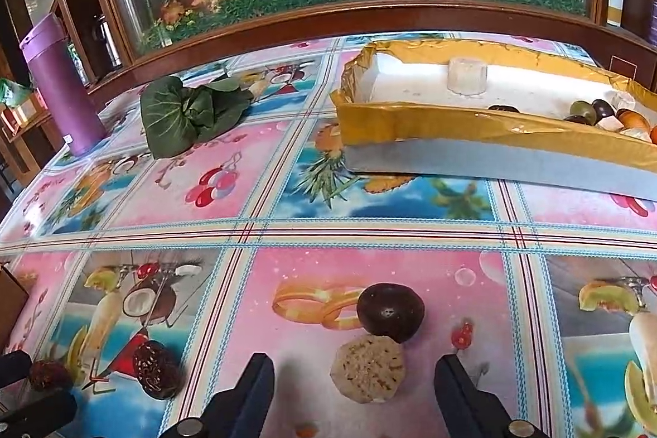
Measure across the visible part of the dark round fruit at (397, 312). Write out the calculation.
Actual size ≈ 2.5 cm
Edges: (358, 300), (422, 321)
Size in the image = √((422 - 358)² + (321 - 300)²) = 67 px
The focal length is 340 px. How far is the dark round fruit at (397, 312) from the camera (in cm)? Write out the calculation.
Distance from the camera = focal length × actual size / size in the image = 340 × 2.5 / 67 = 12.7 cm
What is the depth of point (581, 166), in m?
0.160
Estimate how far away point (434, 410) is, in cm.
11.5
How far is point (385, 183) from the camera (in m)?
0.197
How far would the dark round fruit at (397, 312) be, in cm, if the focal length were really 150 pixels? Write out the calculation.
Distance from the camera = focal length × actual size / size in the image = 150 × 2.5 / 67 = 5.6 cm
